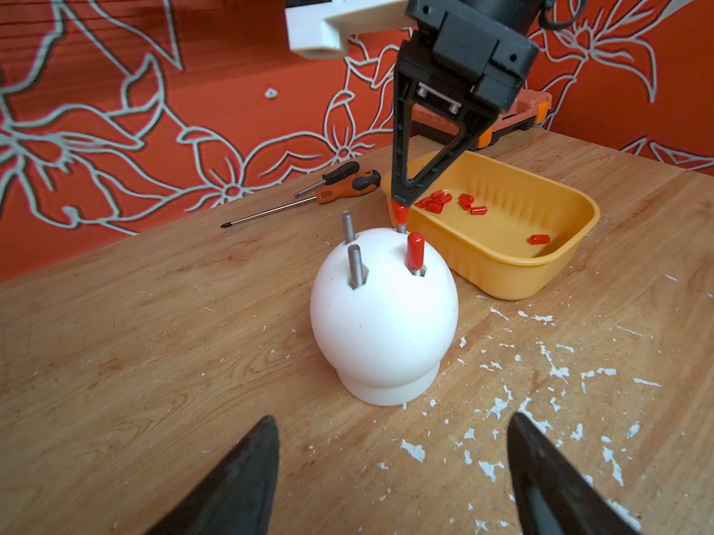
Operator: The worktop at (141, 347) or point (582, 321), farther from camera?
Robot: worktop at (141, 347)
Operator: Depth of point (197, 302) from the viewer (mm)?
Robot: 376
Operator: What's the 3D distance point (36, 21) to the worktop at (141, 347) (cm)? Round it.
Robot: 36
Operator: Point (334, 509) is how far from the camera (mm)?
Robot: 209
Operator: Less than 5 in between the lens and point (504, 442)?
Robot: No.
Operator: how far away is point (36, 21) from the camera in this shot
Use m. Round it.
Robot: 0.37
